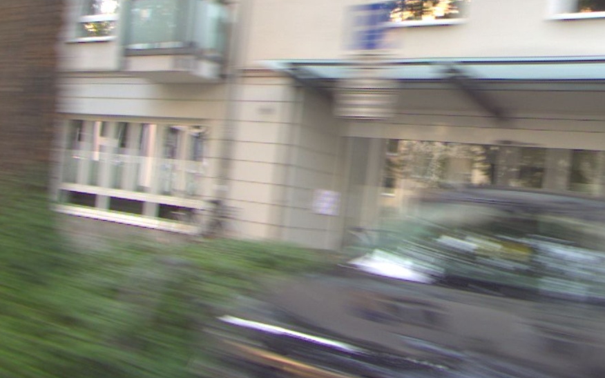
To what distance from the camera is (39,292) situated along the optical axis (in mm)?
4579

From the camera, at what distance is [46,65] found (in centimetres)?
480

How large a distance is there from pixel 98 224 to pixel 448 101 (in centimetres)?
762

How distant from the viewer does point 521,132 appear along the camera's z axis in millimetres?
10078

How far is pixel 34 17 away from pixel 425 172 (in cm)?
1020

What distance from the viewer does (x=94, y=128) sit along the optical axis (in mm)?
16390

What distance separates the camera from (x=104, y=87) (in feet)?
47.9

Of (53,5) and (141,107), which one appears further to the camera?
(141,107)

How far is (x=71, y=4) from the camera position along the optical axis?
4887 millimetres

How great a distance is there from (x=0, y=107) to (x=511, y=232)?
10.7ft

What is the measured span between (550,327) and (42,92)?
11.7 ft

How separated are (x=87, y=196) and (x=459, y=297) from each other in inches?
569

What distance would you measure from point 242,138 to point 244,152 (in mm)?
230

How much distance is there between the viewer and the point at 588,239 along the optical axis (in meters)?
4.23

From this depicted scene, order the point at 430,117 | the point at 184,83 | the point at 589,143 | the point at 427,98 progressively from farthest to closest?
the point at 184,83 → the point at 430,117 → the point at 427,98 → the point at 589,143

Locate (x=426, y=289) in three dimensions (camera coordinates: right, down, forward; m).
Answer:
(0.61, 0.47, 3.26)

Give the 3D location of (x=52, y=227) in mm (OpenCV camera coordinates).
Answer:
(-1498, 242, 4520)

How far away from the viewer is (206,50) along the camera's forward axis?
1211cm

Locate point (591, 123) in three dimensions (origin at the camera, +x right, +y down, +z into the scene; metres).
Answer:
(4.18, -0.93, 9.40)

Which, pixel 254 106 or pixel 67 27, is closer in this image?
pixel 67 27

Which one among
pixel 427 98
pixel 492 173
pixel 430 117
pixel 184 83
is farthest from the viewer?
pixel 492 173

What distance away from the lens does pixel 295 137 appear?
1131 cm

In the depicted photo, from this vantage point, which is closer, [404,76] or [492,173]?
[404,76]
